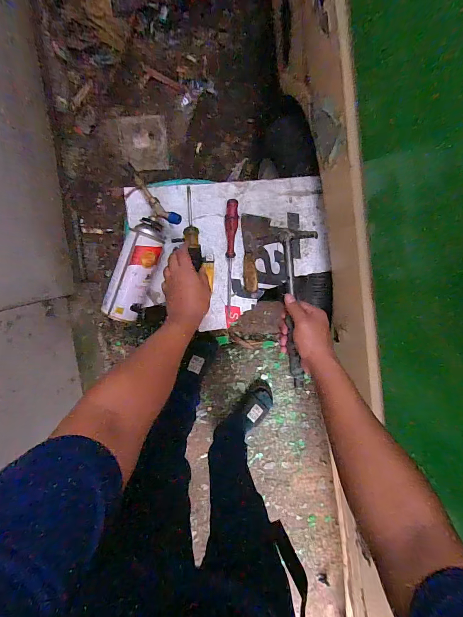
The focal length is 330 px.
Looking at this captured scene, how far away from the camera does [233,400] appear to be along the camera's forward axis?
1.198 m

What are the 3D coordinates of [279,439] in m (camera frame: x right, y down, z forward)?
(0.182, 0.498, 1.260)

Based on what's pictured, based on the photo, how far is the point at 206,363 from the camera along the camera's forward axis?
1195 millimetres

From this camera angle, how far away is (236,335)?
1.170 meters

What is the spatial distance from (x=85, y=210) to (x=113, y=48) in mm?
446

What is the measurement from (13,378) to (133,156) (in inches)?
28.15

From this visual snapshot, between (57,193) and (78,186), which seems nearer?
(57,193)

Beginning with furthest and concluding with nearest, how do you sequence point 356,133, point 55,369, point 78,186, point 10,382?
point 78,186, point 55,369, point 10,382, point 356,133

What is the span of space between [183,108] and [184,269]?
699 mm

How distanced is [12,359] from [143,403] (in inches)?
15.58

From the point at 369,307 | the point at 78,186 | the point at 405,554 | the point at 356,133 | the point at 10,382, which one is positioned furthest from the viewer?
the point at 78,186

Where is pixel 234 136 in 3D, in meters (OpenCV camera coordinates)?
(0.010, -0.547, 1.050)

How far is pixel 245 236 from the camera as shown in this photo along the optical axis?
2.126ft

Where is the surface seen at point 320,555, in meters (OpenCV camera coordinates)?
(0.366, 1.019, 1.363)

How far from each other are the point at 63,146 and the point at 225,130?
0.478m

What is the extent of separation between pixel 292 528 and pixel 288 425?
451 millimetres

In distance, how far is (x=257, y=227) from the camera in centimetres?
64.7

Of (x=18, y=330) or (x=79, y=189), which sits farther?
(x=79, y=189)

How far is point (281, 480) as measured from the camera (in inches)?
50.83

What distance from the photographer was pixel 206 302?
0.576m

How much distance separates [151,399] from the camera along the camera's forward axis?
0.391 meters

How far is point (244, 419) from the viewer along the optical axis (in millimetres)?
1189

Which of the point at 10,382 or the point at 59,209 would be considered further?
the point at 59,209
